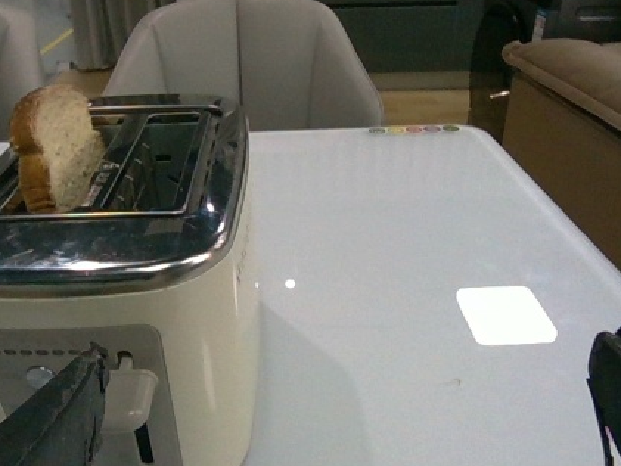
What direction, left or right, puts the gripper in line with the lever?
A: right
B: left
B
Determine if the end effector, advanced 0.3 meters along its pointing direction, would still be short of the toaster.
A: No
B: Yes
A
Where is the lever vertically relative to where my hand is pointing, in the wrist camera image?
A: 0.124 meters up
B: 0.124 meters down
B
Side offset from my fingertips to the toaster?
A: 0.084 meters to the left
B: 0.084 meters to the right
A
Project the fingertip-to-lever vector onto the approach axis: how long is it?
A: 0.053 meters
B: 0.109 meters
B
